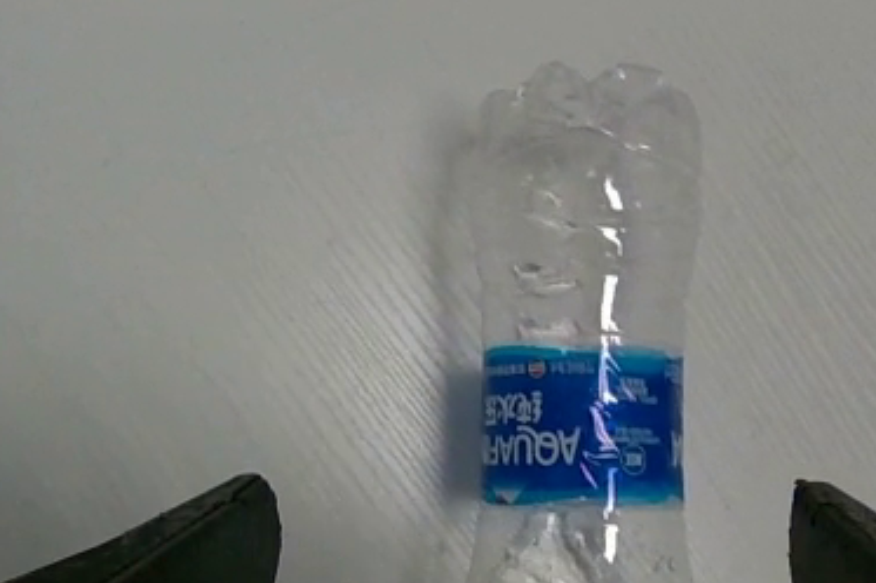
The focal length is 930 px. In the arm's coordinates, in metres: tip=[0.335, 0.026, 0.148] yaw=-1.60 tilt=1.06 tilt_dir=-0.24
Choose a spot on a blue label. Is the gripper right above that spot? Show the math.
Blue label: pixel (583, 424)
Where the gripper would land: (386, 511)
Offset right in the image ≈ 0.038 m
Offset up in the image ≈ 0.022 m
Image right, in the arm's axes = (cos(yaw), sin(yaw)) = (cos(-1.60), sin(-1.60)) = (-0.029, -1.000)
Image up, in the arm's axes = (-sin(yaw), cos(yaw)) = (1.000, -0.029)
Move = offset right × image right + offset up × image up = 0.038 × (-0.029, -1.000) + 0.022 × (1.000, -0.029) = (0.021, -0.039) m
New position = tip + move = (0.335, 0.026) + (0.021, -0.039) = (0.356, -0.013) m
Length of the move = √(0.021² + (-0.039)²) = 0.044 m
Lined up (within 0.02 m)? 0.044 ≥ 0.02, so no
